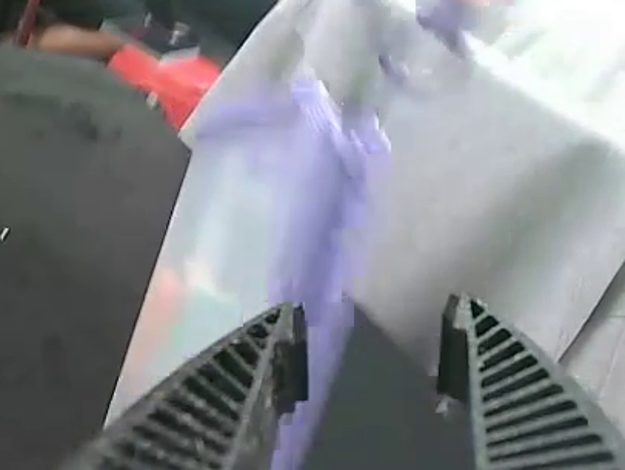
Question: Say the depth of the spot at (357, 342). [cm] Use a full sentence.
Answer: Judging by eye, the spot at (357, 342) is 53.3 centimeters from the camera.

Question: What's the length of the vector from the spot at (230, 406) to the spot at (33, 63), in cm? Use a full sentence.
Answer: The distance of the spot at (230, 406) from the spot at (33, 63) is about 64.6 centimeters.

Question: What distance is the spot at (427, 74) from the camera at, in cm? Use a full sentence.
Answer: Measured from the camera, the spot at (427, 74) is 62.4 centimeters away.

